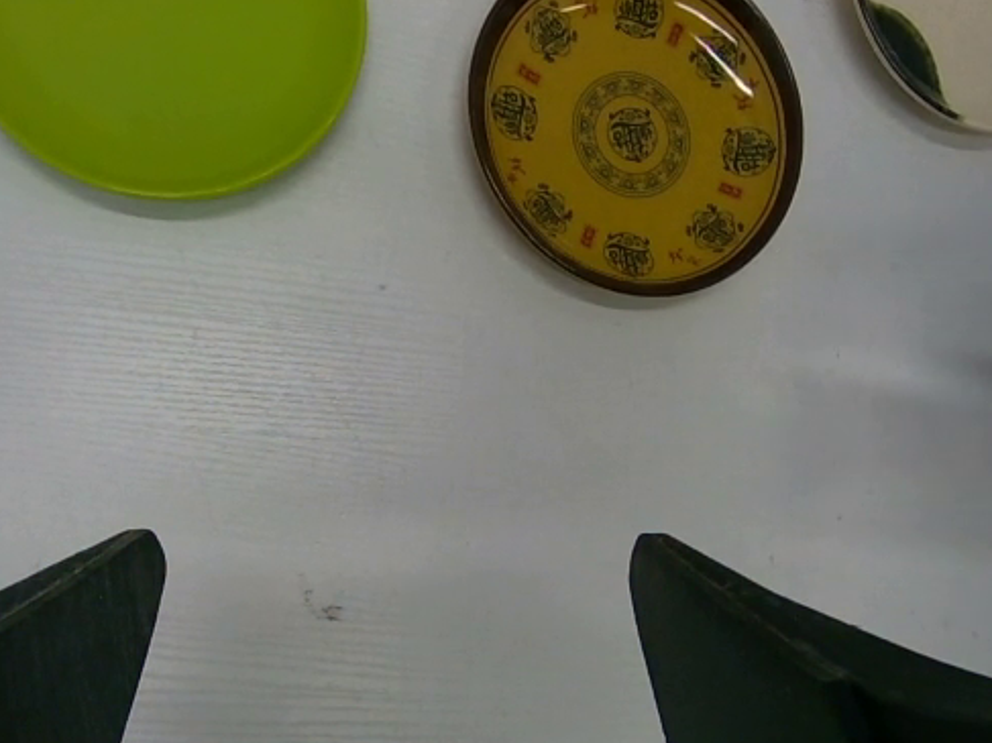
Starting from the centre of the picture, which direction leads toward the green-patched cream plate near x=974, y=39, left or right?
Right.
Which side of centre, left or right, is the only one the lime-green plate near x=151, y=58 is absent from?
Right.
